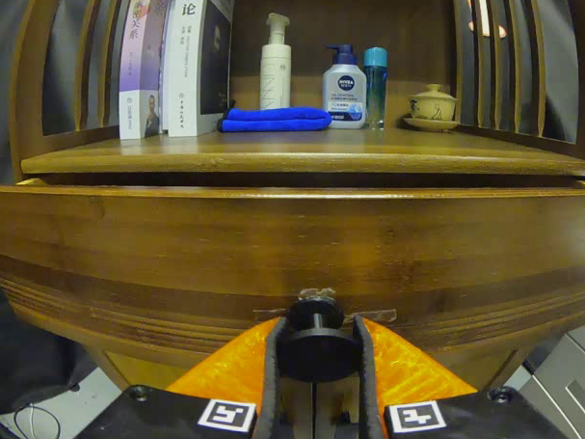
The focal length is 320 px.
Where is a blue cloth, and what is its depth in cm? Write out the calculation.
Location: (276, 119)
Edges: (222, 120), (330, 118)
Span in pixels = √((330 - 222)² + (120 - 118)²) = 108 px
Real span ≈ 13.1 cm
Distance from the camera = focal length × real span / span in pixels = 320 × 13.1 / 108 = 38.8 cm
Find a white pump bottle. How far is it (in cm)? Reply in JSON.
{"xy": [276, 51], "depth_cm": 39.0}
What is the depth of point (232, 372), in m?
0.088
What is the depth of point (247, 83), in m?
0.496
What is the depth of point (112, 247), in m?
0.131
